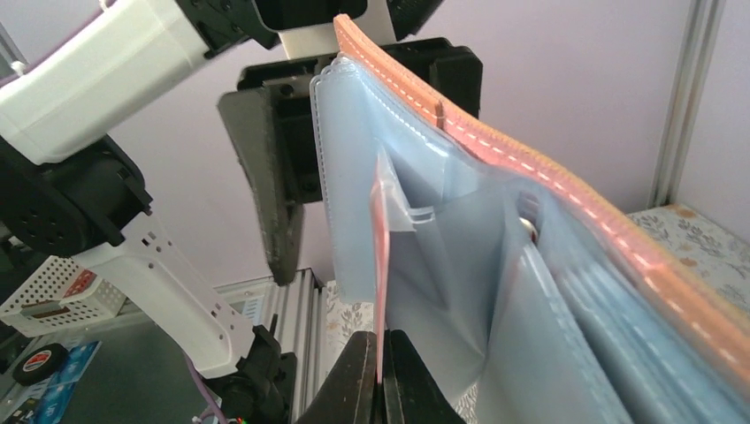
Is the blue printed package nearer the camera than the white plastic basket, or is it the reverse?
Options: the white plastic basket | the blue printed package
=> the blue printed package
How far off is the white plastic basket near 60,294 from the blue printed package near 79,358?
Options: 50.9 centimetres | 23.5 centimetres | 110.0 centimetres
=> 23.5 centimetres
